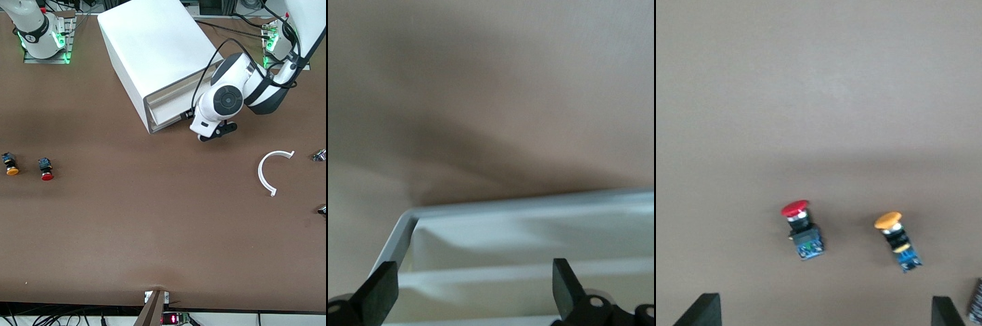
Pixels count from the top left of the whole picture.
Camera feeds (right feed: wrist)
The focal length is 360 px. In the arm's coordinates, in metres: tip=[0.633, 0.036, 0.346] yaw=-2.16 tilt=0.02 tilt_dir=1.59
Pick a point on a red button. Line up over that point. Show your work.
Red button: pixel (800, 228)
Where the gripper would land: (847, 184)
Error right in the picture ≈ -0.065 m
Error up in the picture ≈ -0.056 m
Picture right, in the arm's axes = (cos(yaw), sin(yaw)) = (cos(-2.16), sin(-2.16)) = (-0.556, -0.831)
Picture up, in the arm's axes = (-sin(yaw), cos(yaw)) = (0.831, -0.556)
Move = error right × picture right + error up × picture up = -0.065 × (-0.556, -0.831) + (-0.056) × (0.831, -0.556) = (-0.010, 0.085) m
New position = tip + move = (0.633, 0.036) + (-0.010, 0.085) = (0.623, 0.121) m
Length of the move = √((-0.010)² + 0.085²) = 0.086 m
Lined up before moving (within 0.02 m)? 0.086 ≥ 0.02, so no
